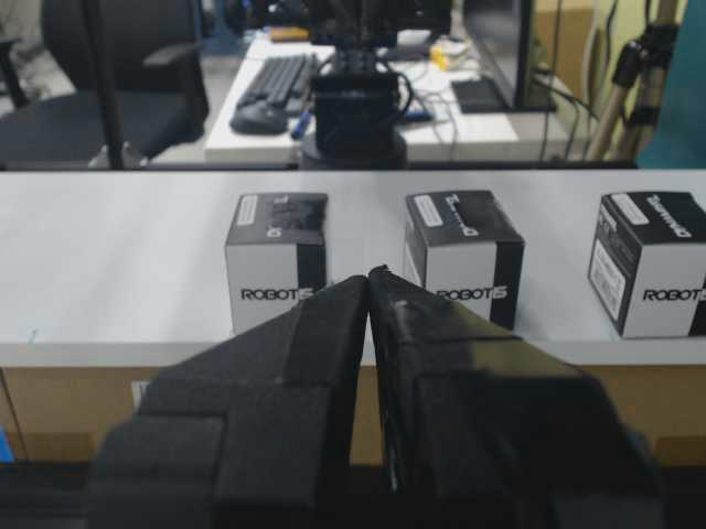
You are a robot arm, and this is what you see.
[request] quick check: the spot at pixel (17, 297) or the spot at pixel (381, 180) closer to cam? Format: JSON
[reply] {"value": "spot at pixel (17, 297)"}
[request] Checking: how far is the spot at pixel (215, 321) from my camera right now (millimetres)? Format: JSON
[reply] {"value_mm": 375}
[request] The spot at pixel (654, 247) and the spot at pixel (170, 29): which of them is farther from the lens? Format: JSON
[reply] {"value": "spot at pixel (170, 29)"}
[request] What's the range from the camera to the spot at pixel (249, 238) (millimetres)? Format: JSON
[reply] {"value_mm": 339}
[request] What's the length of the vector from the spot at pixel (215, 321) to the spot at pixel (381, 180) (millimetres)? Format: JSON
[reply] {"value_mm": 200}
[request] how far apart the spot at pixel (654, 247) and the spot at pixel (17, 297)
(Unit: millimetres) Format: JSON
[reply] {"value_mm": 333}
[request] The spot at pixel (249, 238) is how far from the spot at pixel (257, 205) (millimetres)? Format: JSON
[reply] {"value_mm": 36}
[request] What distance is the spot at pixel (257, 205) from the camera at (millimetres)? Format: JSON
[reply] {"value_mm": 370}
